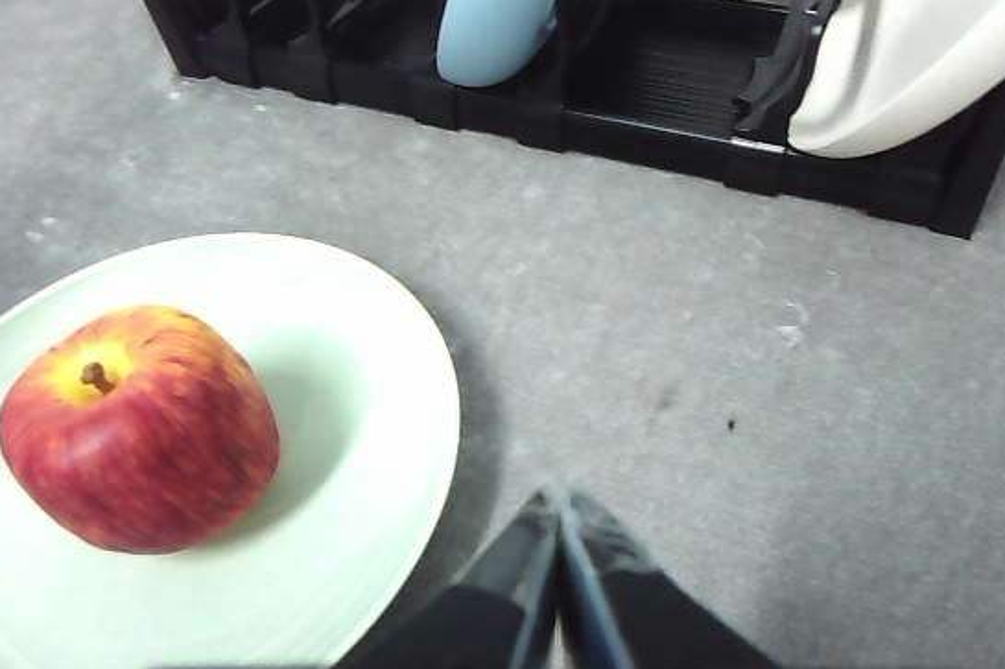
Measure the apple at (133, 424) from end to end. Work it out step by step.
True size: about 7.5 cm
Edges: (62, 337), (221, 531)
Apparent size = sqrt((221 - 62)^2 + (531 - 337)^2) = 251 px
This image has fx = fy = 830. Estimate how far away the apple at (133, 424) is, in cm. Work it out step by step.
Depth = focal length * true size / apparent size = 830 * 7.5 / 251 = 24.8 cm
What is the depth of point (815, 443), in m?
0.28
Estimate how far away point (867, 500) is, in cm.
26.9
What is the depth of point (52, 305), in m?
0.31
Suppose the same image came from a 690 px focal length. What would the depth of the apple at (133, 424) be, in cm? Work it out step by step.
Depth = focal length * true size / apparent size = 690 * 7.5 / 251 = 20.6 cm
